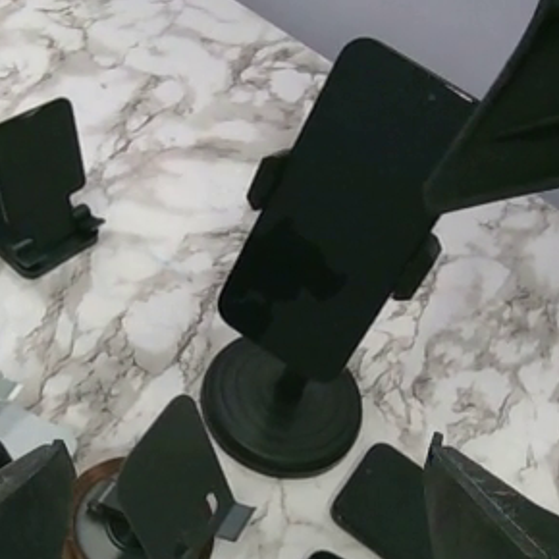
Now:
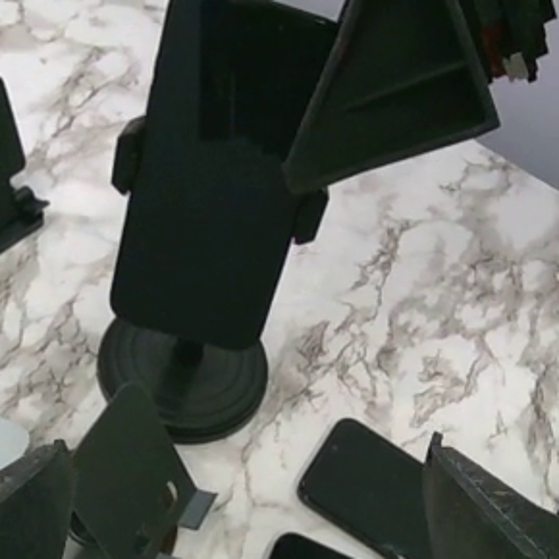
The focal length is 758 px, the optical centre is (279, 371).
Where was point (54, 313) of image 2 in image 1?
[105, 326]
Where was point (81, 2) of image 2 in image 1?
[142, 32]
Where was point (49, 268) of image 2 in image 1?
[101, 283]
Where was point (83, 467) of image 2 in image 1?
[128, 474]
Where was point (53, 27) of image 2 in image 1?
[114, 55]
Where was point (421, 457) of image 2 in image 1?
hidden
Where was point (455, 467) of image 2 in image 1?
on the gripper
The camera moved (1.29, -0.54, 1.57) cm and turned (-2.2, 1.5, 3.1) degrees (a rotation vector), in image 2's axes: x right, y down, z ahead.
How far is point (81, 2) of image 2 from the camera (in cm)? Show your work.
Match in image 1: (142, 32)
Lens distortion: small
Without the rotation = (142, 32) rotated by (2.2, -1.5, -3.1) degrees = (99, 3)
Parallax in x = 99 - 81 = 18 px
Pixels from centre = 99 - 279 = -180 px
Depth = (focal length · move right - pixels from centre · move ahead) / parallax = (758 · 1.29 - (-180) · 1.57) / 18 = (977.82 - (-282.6)) / 18 = 1260.42 / 18 = 70.0 cm
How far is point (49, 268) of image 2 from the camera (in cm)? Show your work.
Match in image 1: (101, 283)
Lens distortion: small
Without the rotation = (101, 283) rotated by (2.2, -1.5, -3.1) degrees = (74, 263)
Parallax in x = 74 - 49 = 25 px
Pixels from centre = 74 - 279 = -205 px
Depth = (focal length · move right - pixels from centre · move ahead) / parallax = (758 · 1.29 - (-205) · 1.57) / 25 = (977.82 - (-321.85)) / 25 = 1299.67 / 25 = 52.0 cm
